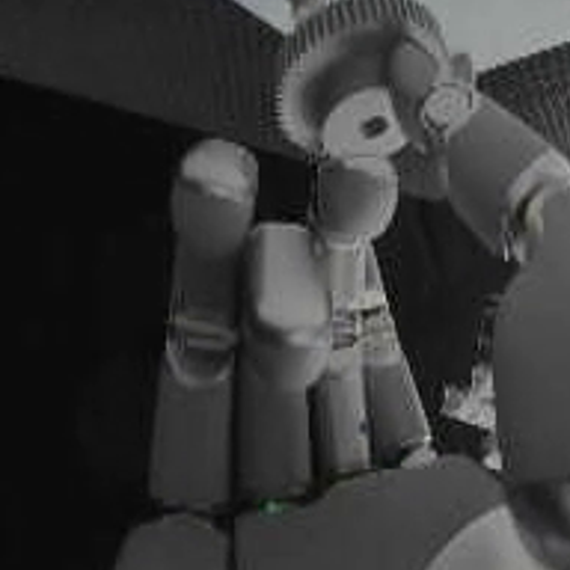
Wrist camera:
Prompt: Roughly how far is pixel (138,72) from pixel (476,10) in the actual scene? [cm]
Response: 21.2

Prompt: Does pixel (146,63) lie beyond 30 centimeters of the camera? True or false?
Response: false

Prompt: Is it pixel (523,90) or pixel (476,10) that's farther from the camera?
Response: pixel (523,90)

Prompt: I want the one farther from the camera, pixel (461,37) or pixel (209,114).
Response: pixel (209,114)

Prompt: Depth to pixel (138,72), please. [cm]
Response: 24.2

Prompt: I'm wondering how far pixel (556,46) is from pixel (461,37). [cm]
Response: 8.1

Prompt: In the actual world, pixel (146,63) is how far from pixel (523,90)? [cm]
Response: 30.6

